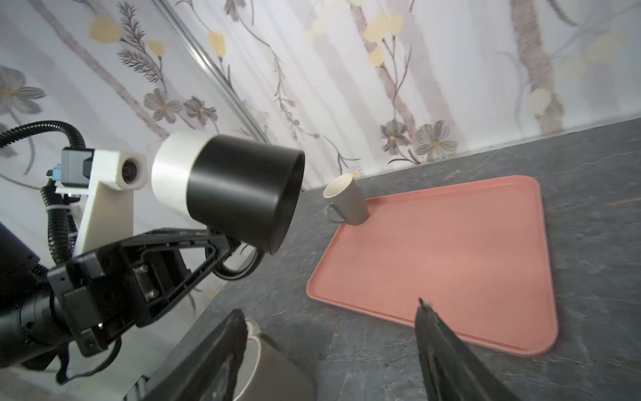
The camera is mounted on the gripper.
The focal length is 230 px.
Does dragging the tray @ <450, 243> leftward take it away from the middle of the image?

no

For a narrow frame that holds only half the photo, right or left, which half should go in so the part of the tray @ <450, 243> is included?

right

